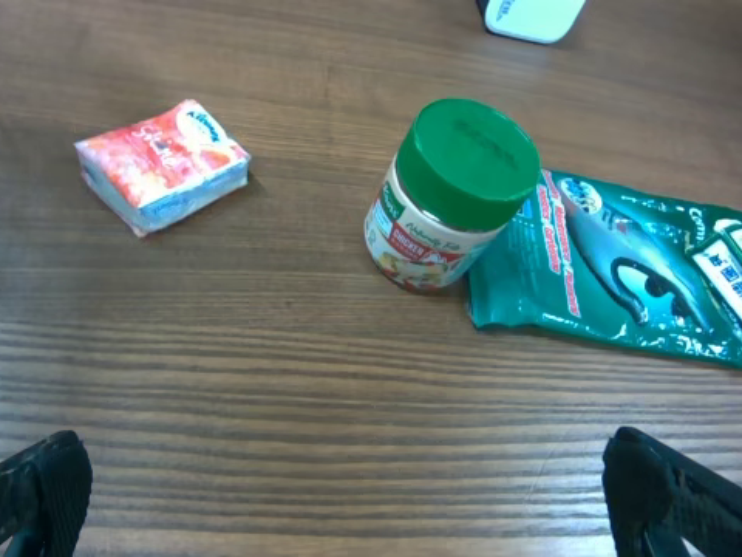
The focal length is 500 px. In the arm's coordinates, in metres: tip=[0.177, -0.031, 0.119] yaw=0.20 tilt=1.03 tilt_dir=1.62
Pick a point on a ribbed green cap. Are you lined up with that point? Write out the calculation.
Ribbed green cap: at (466, 160)
Going straight down, the gripper lands at: (264, 526)
Error right in the picture ≈ 0.068 m
Error up in the picture ≈ 0.145 m
Picture right, in the arm's axes = (cos(yaw), sin(yaw)) = (cos(0.20), sin(0.20)) = (0.980, 0.199)
Picture up, in the arm's axes = (-sin(yaw), cos(yaw)) = (-0.199, 0.980)
Move = error right × picture right + error up × picture up = 0.068 × (0.980, 0.199) + 0.145 × (-0.199, 0.980) = (0.038, 0.156) m
New position = tip + move = (0.177, -0.031) + (0.038, 0.156) = (0.215, 0.125) m
Distance to move = √(0.038² + 0.156²) = 0.161 m
Lined up (within 0.02 m)? 0.161 ≥ 0.02, so no
